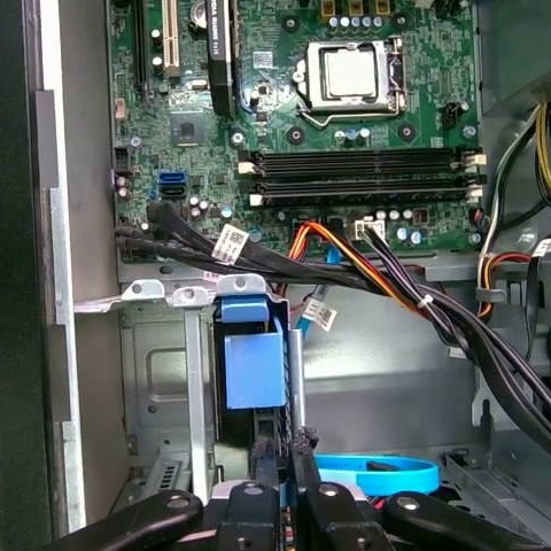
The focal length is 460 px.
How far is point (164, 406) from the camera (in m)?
0.31
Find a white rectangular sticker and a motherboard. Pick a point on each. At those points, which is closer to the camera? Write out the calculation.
White rectangular sticker: at (229, 246), depth ≈ 23.1 cm
Motherboard: at (268, 115), depth ≈ 29.9 cm
Comparison: 23.1 < 29.9
Closer to the camera: white rectangular sticker
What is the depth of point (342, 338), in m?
0.32
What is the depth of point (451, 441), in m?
0.33
